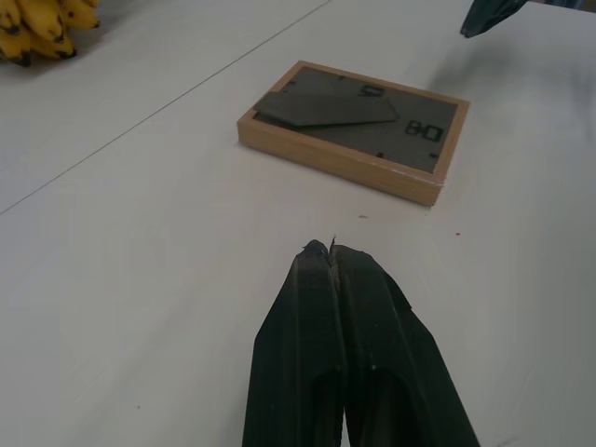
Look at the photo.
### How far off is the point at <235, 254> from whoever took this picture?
9.2 inches, roughly.

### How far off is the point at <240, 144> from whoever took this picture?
11.8 inches, roughly.

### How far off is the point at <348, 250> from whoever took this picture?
3.5 inches, roughly.

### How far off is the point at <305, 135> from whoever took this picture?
10.8 inches, roughly.

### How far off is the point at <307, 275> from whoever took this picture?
3.0 inches, roughly.

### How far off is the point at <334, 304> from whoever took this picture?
2.7 inches, roughly.

